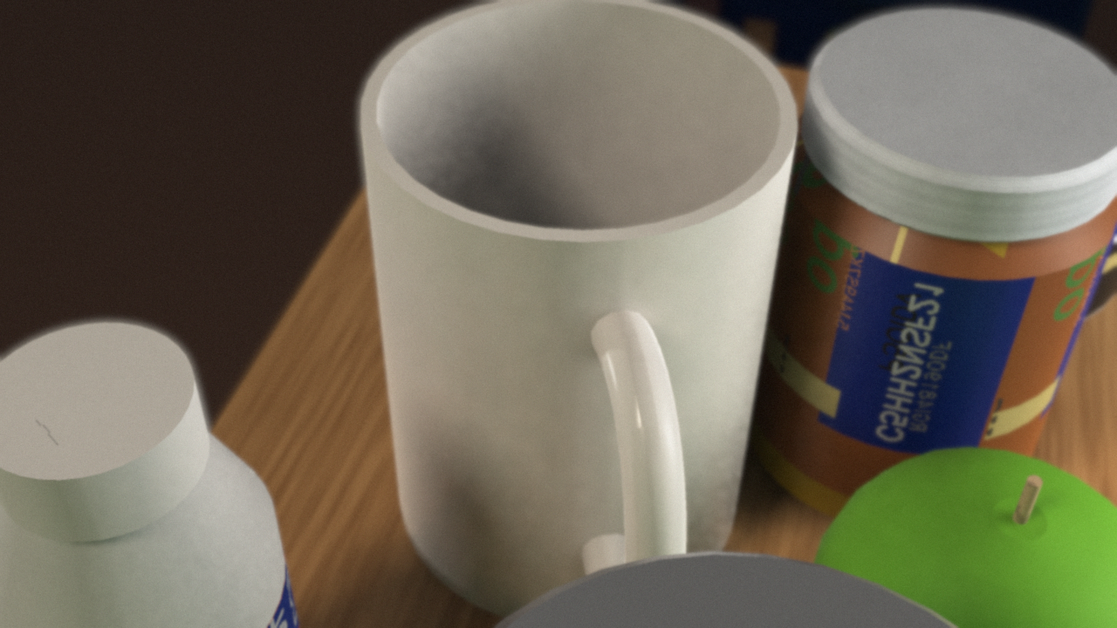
How far from the camera would you say the jar @ (932,246) is in centimetres? Round it. Tell me briefly.
It's 25 cm away.

The jar @ (932,246) and the mug @ (572,299): distance in centimetres? Round it. Tell me briefly.
It's about 7 cm.

How much distance separates the camera from the mug @ (572,299) in centimetres? Round it. Tell me briefly.
Close to 22 cm.

How do the spot at (317,265) and the spot at (945,430) compare, which is closer to the camera? Tell me briefly.
Should be the spot at (945,430).

Find the distance between the spot at (209,408) and the spot at (102,394). I need it in centimetres. Round it. Tell me briefly.
They're about 180 cm apart.

